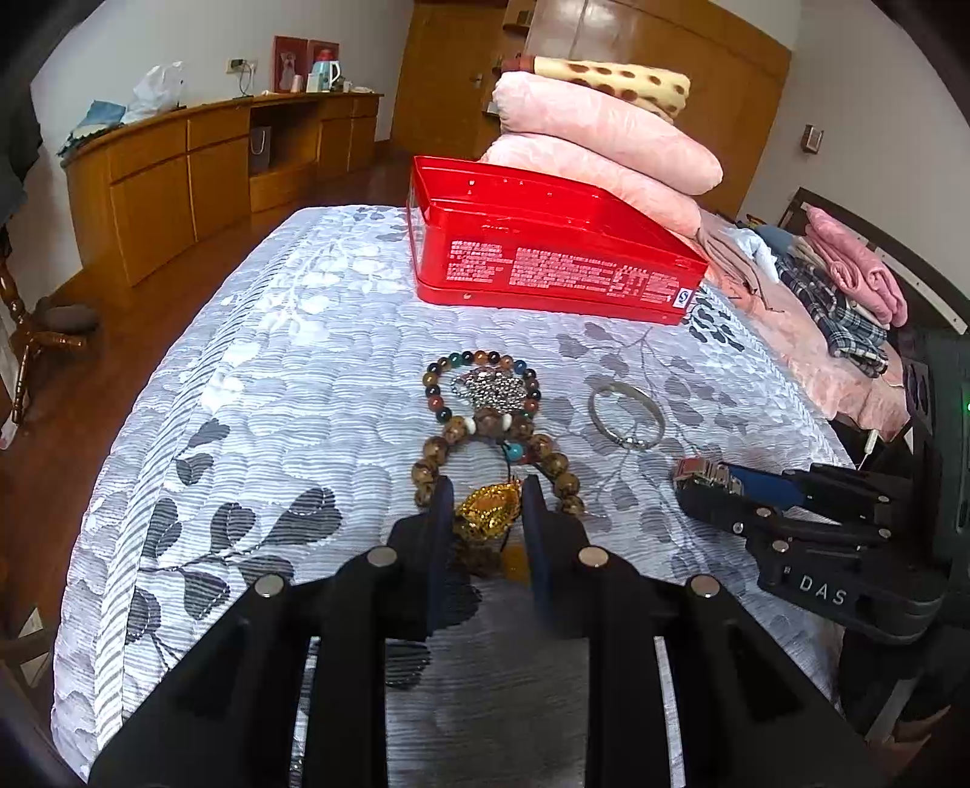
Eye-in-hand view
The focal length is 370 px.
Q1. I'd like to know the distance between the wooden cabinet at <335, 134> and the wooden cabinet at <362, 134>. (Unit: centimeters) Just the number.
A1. 37.1

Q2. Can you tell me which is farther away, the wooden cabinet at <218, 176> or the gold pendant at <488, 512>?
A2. wooden cabinet

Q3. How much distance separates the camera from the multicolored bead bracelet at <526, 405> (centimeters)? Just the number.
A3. 19.0

